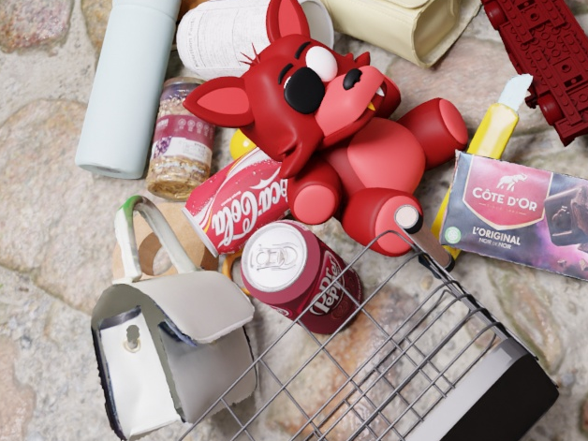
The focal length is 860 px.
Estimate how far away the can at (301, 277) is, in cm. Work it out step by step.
Opposite edges: (250, 236), (350, 318)
Real span ≈ 10.0 cm
Span in the image = √((350 − 250)² + (318 − 236)²) = 129 px
Depth = focal length × real span / span in the image = 860 × 10.0 / 129 = 66.7 cm
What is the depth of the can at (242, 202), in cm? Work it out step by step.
Opposite edges: (193, 227), (280, 162)
Real span ≈ 9.2 cm
Span in the image = √((280 − 193)² + (227 − 162)²) = 109 px
Depth = focal length × real span / span in the image = 860 × 9.2 / 109 = 72.6 cm
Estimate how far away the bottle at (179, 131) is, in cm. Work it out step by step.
Opposite edges: (194, 78), (172, 201)
Real span ≈ 11.7 cm
Span in the image = √((194 − 172)² + (201 − 78)²) = 125 px
Depth = focal length × real span / span in the image = 860 × 11.7 / 125 = 80.5 cm
